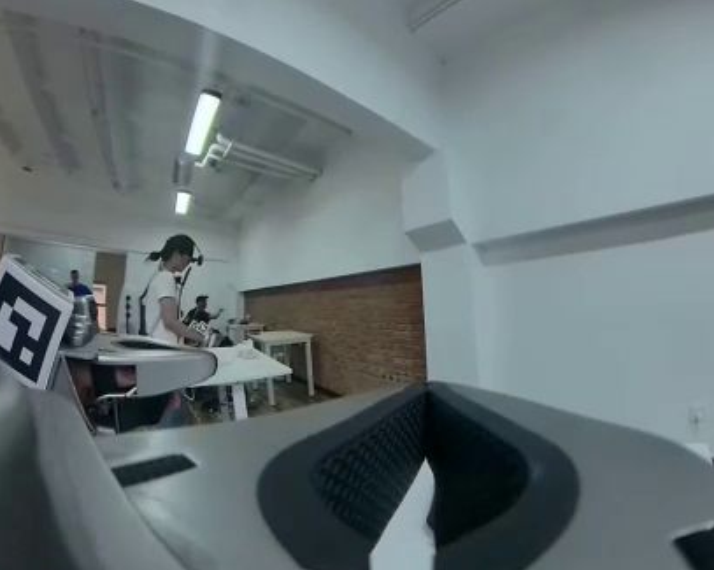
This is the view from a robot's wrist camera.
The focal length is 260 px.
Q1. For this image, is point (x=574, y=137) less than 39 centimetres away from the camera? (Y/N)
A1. N

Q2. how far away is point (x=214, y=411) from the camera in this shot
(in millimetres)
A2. About 2293 millimetres.

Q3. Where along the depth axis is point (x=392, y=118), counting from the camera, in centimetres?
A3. Approximately 118.6 centimetres.

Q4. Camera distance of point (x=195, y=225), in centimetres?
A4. Close to 477.8 centimetres.

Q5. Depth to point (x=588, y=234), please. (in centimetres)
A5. 97.8 centimetres, roughly.

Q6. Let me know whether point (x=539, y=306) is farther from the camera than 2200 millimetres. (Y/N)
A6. N

